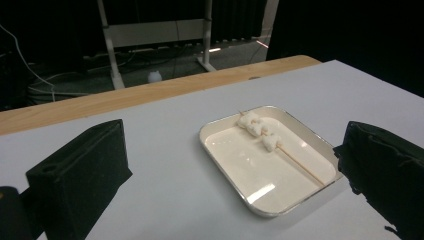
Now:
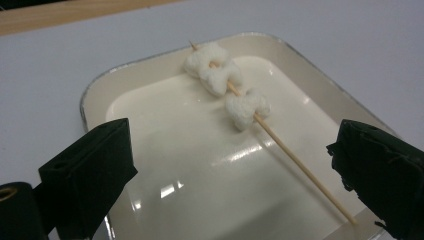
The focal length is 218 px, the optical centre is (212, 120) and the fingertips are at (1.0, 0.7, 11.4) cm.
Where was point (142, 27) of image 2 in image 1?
[205, 101]
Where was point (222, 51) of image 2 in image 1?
[256, 115]
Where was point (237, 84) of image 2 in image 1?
[266, 130]
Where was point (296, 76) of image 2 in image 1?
[292, 127]
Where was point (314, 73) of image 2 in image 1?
[300, 125]
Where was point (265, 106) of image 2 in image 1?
[280, 140]
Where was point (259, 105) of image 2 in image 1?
[278, 139]
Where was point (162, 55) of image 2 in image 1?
[228, 117]
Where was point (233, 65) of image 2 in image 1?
[263, 122]
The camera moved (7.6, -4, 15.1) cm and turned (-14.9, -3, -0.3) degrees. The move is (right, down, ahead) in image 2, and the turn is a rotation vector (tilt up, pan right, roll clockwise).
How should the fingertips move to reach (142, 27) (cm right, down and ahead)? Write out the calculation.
In image 1: (205, 101)
Lens distortion: small
With the camera's turn undone = (205, 101) rotated by (14.9, 3, 0.3) degrees = (217, 41)
Parallax in x = 217 − 142 = 75 px
Pixels from centre = 217 − 212 = 5 px
Depth = (focal length × move right − pixels from centre × move ahead) / parallax = (218 × 7.6 − 5 × 15.1) / 75 = (1656.8 − 75.5) / 75 = 1581.3 / 75 = 21.1 cm
Right of the camera = (x − centre x) × depth / focal length = (142 − 212) × 21.1 / 218 = -6.8 cm
Down from the camera = (y − centre y) × depth / focal length = (27 − 120) × 21.1 / 218 = -9.0 cm
From the fingertips = (right, down, depth) − fingertips = (-6.8, -9.0, 21.1) − (1.0, 0.7, 11.4) = (-7.8, -9.7, 9.7) cm
If I closed now, would that point be between the fingertips? no
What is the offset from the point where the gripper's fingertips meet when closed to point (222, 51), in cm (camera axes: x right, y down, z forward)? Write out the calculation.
In image 1: (256, 115)
Lens distortion: small
With the camera's turn undone = (256, 115) rotated by (14.9, 3, 0.3) degrees = (270, 56)
Parallax in x = 270 − 222 = 48 px
Pixels from centre = 270 − 212 = 58 px
Depth = (focal length × move right − pixels from centre × move ahead) / parallax = (218 × 7.6 − 58 × 15.1) / 48 = (1656.8 − 875.8) / 48 = 781 / 48 = 16.3 cm
Right of the camera = (x − centre x) × depth / focal length = (222 − 212) × 16.3 / 218 = 0.7 cm
Down from the camera = (y − centre y) × depth / focal length = (51 − 120) × 16.3 / 218 = -5.2 cm
From the fingertips = (right, down, depth) − fingertips = (0.7, -5.2, 16.3) − (1.0, 0.7, 11.4) = (-0.3, -5.9, 4.9) cm
If I closed now, would that point be between the fingertips? no
